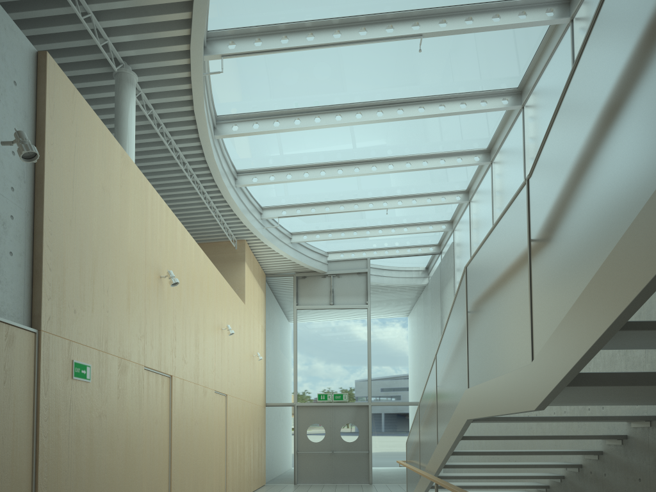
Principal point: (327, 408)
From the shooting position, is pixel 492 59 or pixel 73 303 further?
pixel 492 59

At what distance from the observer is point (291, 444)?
571 inches

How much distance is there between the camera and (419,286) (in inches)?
575

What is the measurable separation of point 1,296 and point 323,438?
37.0 feet

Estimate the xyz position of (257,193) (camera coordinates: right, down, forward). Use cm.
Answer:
(-138, -419, 1060)

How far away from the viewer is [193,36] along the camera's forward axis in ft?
17.9

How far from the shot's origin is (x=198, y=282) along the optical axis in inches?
316

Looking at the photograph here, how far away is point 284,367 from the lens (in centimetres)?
1462

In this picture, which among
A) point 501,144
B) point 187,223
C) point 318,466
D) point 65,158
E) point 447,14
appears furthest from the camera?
point 318,466

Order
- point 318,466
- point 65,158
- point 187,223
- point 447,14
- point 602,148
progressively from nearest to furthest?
1. point 602,148
2. point 65,158
3. point 447,14
4. point 187,223
5. point 318,466

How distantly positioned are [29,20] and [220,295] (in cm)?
463

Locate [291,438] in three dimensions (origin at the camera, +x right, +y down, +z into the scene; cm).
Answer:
(-98, 79, 1452)

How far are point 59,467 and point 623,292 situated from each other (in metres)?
3.88

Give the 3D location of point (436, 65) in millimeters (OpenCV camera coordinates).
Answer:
(1410, -4465, 7066)

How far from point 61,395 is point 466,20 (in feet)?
19.9

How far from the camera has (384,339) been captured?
47.8ft

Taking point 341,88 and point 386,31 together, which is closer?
point 386,31

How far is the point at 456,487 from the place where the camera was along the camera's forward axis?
441 cm

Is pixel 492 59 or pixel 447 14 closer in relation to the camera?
pixel 447 14

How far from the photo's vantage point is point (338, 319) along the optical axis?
1464 centimetres

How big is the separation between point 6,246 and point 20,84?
120cm

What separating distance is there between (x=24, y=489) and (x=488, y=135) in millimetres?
8704

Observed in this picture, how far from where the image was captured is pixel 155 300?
6228 mm
